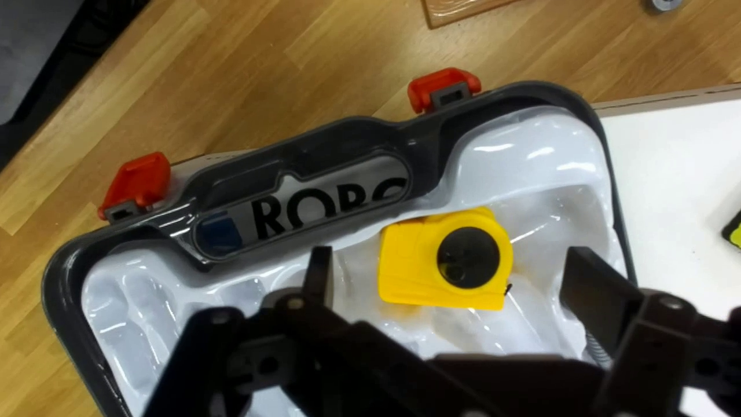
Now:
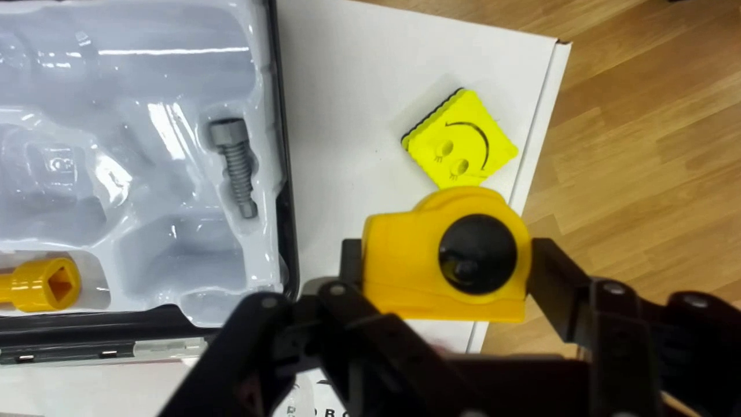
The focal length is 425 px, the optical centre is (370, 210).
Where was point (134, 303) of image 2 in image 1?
out of view
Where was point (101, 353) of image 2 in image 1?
out of view
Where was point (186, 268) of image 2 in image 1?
out of view
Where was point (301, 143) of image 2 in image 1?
hidden
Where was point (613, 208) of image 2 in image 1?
out of view
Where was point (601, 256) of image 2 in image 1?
out of view
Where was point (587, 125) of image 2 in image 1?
out of view
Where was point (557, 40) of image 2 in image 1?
out of view
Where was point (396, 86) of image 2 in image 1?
[708, 182]
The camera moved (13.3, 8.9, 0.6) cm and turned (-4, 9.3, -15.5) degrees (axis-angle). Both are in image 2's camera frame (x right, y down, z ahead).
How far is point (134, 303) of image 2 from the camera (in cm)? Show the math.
In image 1: out of view, so can't triangulate
Depth by eye ~ 24.6 cm
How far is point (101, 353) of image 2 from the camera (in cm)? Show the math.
In image 1: out of view, so can't triangulate
Depth by eye ~ 25.7 cm
